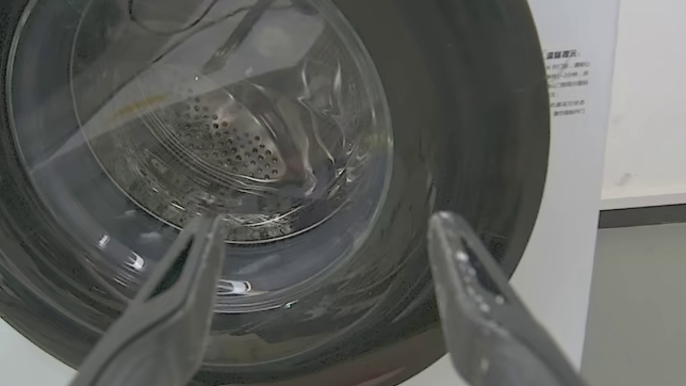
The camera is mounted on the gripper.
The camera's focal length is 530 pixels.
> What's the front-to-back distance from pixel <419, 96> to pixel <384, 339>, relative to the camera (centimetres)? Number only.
6.6
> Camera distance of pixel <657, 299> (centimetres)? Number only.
84.7
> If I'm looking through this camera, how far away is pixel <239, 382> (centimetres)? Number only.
46.1
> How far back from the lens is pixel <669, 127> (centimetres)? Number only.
87.9
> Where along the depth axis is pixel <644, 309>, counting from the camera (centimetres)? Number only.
83.0
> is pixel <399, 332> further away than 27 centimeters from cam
Yes.
